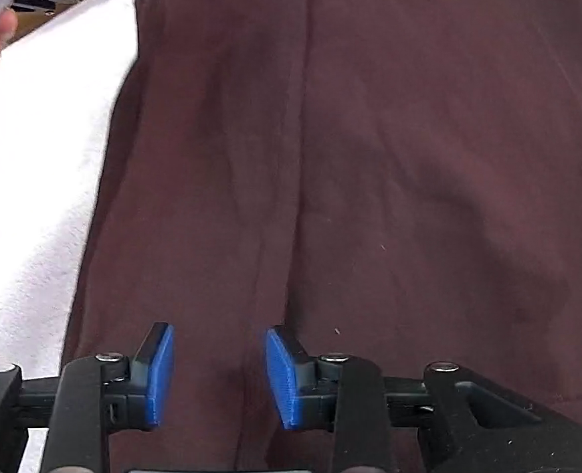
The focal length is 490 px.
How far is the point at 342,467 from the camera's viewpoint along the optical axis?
0.207 ft

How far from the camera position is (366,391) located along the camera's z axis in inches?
3.45

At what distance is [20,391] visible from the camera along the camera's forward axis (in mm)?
82

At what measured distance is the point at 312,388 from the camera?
10.0cm

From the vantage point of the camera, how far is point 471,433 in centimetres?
7.1

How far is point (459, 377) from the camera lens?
0.305 feet
